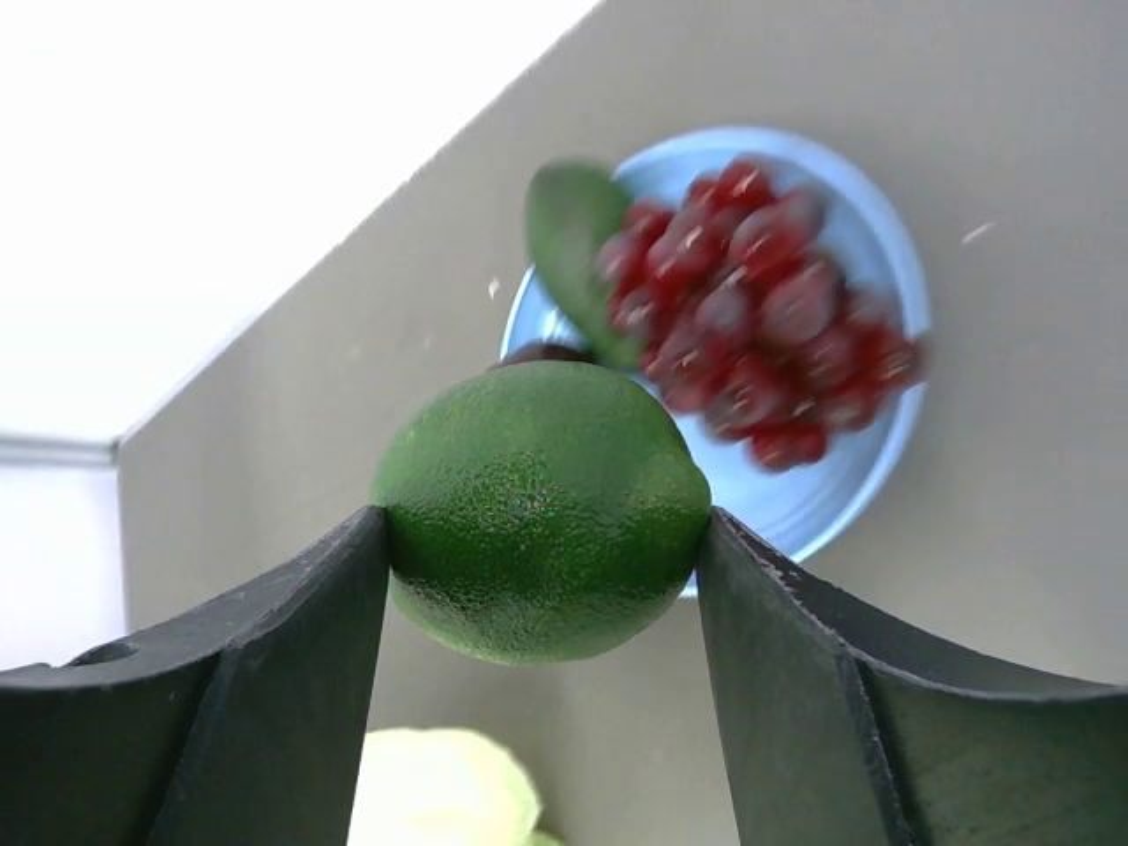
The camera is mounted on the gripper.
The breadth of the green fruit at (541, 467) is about 67 millimeters.
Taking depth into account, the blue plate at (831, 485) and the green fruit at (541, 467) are 175 millimeters apart.
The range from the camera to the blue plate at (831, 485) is 266 millimeters.
